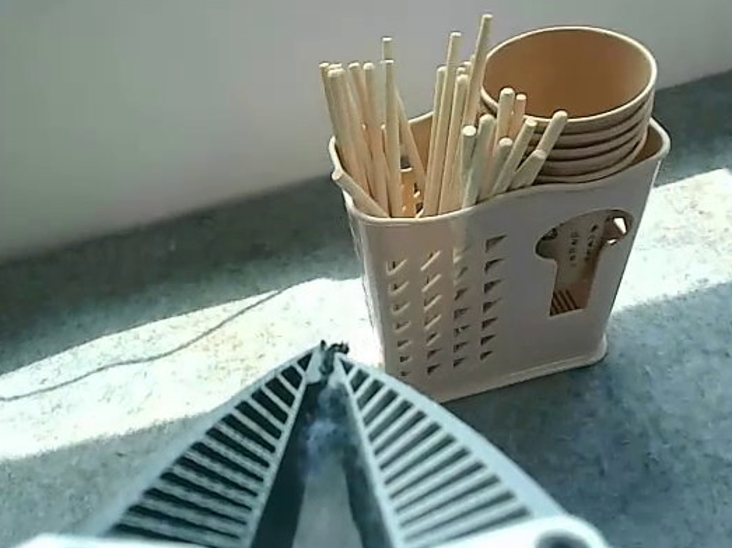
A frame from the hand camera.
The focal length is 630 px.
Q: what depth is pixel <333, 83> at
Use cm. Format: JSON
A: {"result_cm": 27.9}
